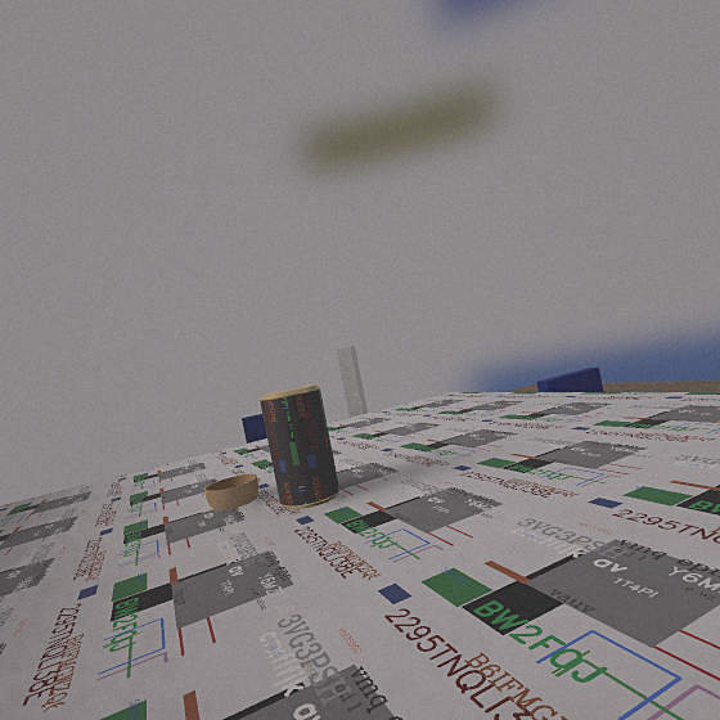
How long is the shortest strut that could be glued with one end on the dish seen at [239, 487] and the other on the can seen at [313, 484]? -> Around 4.5 cm.
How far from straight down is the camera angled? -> Around 89°.
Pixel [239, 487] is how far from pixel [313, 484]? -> Around 10.6 cm.
